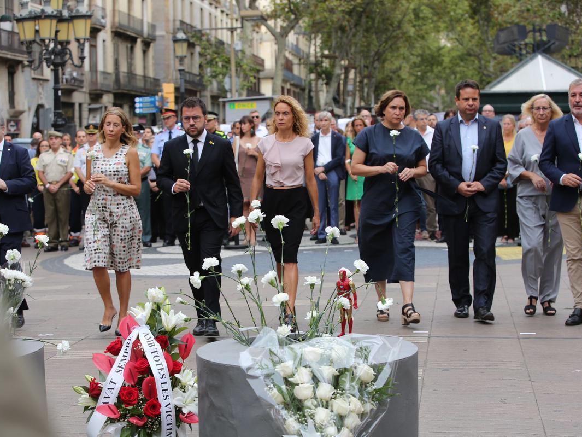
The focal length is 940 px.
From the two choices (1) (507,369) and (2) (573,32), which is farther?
(2) (573,32)

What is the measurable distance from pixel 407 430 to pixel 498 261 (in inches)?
365

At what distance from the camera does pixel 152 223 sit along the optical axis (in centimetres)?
1758

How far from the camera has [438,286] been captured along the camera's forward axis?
10.8 m

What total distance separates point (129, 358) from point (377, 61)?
63.2m

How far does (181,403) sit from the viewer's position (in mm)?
4390

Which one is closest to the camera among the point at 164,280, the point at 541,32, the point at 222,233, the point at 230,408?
the point at 230,408

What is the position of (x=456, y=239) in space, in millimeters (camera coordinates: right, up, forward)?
(1487, -192, 8482)

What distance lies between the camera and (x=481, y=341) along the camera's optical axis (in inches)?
296

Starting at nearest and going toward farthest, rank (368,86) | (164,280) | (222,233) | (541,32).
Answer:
1. (222,233)
2. (164,280)
3. (541,32)
4. (368,86)

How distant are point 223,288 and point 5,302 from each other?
5.96 metres

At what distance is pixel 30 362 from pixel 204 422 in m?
0.86

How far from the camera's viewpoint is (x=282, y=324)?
4403 mm

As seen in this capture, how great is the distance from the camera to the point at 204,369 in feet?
13.4

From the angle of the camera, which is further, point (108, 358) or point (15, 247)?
point (15, 247)

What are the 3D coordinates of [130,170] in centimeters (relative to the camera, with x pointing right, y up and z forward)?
(-140, 42, 823)

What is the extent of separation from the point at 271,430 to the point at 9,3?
142 feet

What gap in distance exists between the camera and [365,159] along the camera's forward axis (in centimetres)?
853

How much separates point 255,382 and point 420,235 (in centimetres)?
1307

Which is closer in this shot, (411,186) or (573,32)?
(411,186)

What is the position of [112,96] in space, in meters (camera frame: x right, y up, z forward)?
(-10.50, 7.16, 55.45)

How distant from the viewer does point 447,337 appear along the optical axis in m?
7.68

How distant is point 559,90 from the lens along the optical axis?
19.9 meters
